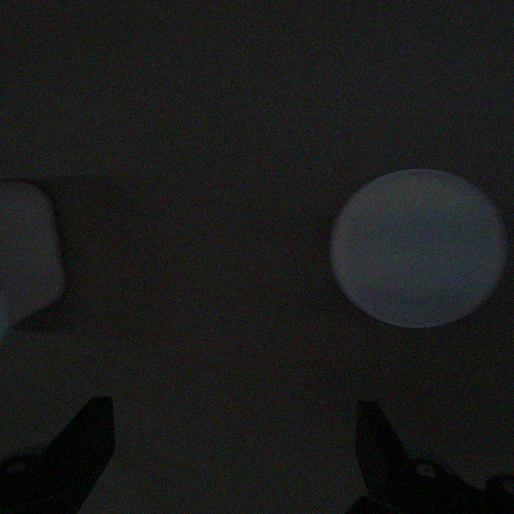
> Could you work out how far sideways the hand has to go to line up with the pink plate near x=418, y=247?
right 18.8 centimeters
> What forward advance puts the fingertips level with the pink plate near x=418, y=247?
about 31.6 centimeters
